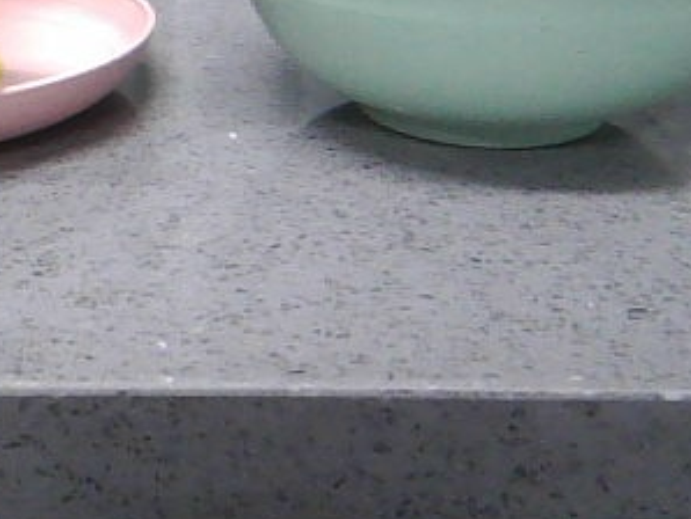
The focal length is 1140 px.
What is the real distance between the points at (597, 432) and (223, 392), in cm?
8.3
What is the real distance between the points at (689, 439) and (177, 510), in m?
0.116
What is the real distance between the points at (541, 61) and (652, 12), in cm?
3.2
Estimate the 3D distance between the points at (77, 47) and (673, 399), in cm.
29.0
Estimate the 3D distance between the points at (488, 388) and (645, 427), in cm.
3.6
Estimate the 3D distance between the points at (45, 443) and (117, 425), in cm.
1.7
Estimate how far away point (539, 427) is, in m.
0.253
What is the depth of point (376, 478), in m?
0.258
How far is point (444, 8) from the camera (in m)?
0.314
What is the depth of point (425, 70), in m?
0.331
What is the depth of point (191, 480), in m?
0.259
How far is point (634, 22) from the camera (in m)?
0.314
